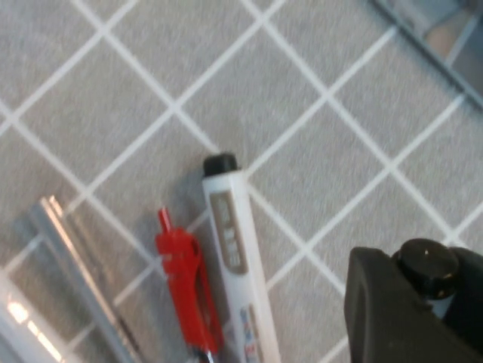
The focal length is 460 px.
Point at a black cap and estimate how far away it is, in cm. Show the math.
Location: (428, 264)
Endpoints: (410, 240), (452, 293)
Size in the image = sqrt((452 - 410)^2 + (293 - 240)^2) = 68 px
True size: about 1.6 cm
Distance from the camera = focal length * true size / size in the image = 460 * 1.6 / 68 = 10.8 cm
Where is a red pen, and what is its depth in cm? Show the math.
Location: (178, 247)
Endpoints: (170, 291), (207, 280)
Size in the image = sqrt((207 - 170)^2 + (291 - 280)^2) = 39 px
True size: about 1.5 cm
Distance from the camera = focal length * true size / size in the image = 460 * 1.5 / 39 = 17.7 cm
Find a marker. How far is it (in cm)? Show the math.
Location: (227, 197)
Endpoints: (220, 264), (260, 256)
Size in the image = sqrt((260 - 220)^2 + (264 - 256)^2) = 41 px
True size: about 1.5 cm
Distance from the camera = focal length * true size / size in the image = 460 * 1.5 / 41 = 16.8 cm
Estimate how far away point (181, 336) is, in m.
0.185
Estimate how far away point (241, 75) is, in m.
0.182
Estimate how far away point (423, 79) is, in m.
0.185
